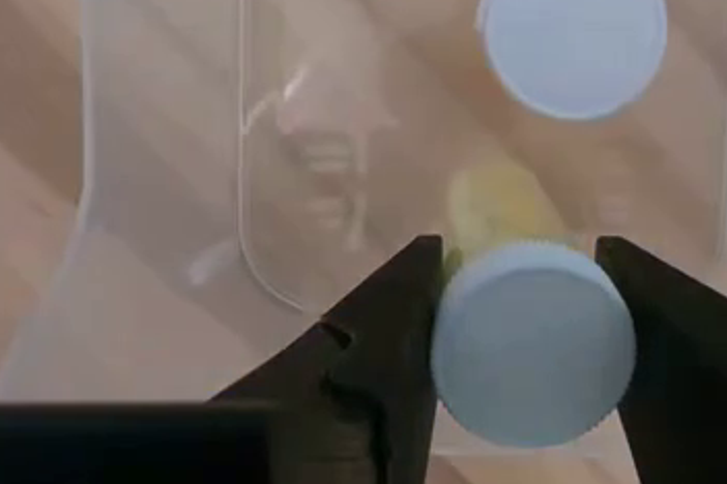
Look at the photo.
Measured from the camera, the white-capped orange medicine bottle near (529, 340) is 81 millimetres away.
